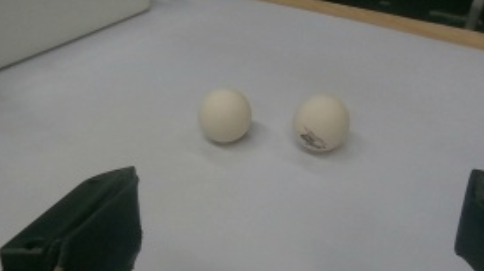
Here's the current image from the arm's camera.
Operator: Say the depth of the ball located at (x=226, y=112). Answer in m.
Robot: 0.263 m
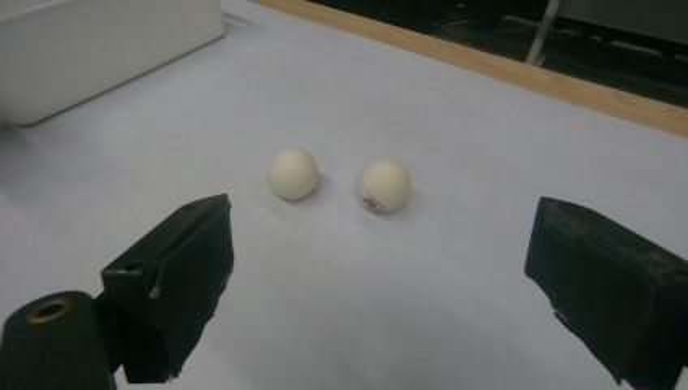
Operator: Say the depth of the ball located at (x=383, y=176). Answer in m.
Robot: 0.248 m
